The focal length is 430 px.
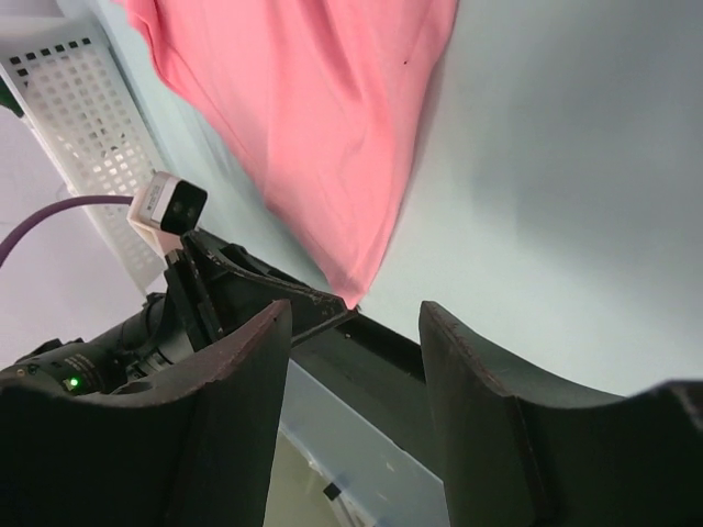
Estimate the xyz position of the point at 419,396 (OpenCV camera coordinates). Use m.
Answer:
(0.047, 0.096, 0.325)

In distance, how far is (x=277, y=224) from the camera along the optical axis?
368 millimetres

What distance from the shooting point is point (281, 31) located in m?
0.22

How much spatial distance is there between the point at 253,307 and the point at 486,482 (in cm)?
23.4

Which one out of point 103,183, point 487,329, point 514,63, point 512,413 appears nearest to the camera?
point 512,413

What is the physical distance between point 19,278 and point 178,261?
520mm

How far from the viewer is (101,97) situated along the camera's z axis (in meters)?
0.43

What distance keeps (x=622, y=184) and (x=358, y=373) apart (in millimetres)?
285

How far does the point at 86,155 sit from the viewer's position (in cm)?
43.5

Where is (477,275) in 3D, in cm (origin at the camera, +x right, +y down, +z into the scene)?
(6.4, 0.4, 23.1)

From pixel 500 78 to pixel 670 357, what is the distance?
126mm

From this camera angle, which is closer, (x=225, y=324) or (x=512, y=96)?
(x=512, y=96)

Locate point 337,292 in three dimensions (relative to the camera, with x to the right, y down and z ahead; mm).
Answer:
(-13, 19, 322)

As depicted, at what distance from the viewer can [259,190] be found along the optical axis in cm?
34.8

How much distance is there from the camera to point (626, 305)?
174mm

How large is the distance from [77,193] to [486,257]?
1.348ft

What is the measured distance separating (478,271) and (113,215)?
40.4 centimetres

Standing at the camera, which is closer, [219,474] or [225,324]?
[219,474]

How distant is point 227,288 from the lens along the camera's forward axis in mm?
299

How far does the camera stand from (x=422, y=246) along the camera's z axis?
252mm

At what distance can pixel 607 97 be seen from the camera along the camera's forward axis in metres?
0.14

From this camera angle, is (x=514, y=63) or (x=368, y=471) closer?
(x=514, y=63)

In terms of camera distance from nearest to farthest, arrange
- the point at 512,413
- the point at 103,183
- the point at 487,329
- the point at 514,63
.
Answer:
the point at 512,413 → the point at 514,63 → the point at 487,329 → the point at 103,183
